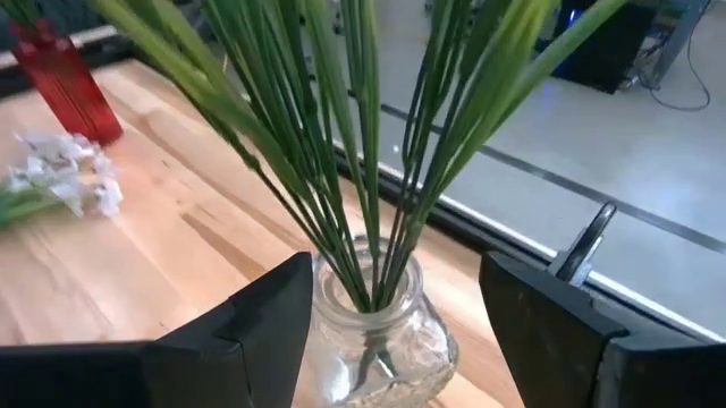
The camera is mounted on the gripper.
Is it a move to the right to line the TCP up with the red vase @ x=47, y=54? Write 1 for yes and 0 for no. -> 0
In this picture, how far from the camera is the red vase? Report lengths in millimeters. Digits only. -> 360
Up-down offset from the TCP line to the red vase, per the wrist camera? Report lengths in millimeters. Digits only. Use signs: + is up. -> 68
